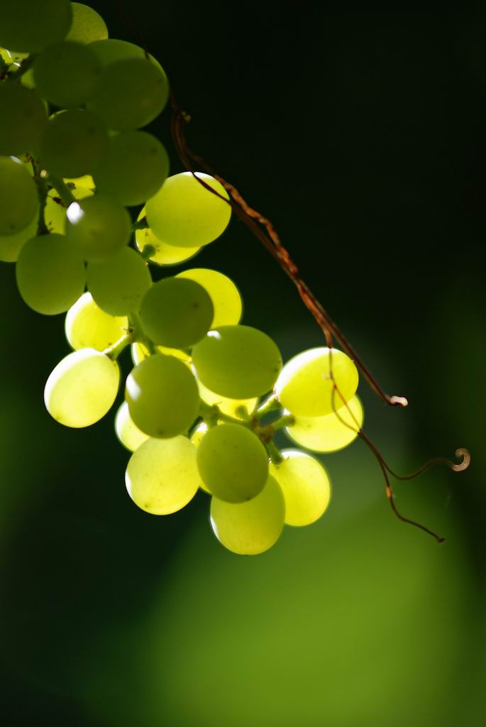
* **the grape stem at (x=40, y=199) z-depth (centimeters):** 25.5
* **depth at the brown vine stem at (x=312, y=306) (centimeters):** 25.1
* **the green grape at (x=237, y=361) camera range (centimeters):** 25.1
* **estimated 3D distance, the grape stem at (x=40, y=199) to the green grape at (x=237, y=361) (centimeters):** 5.5
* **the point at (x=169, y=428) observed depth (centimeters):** 24.5
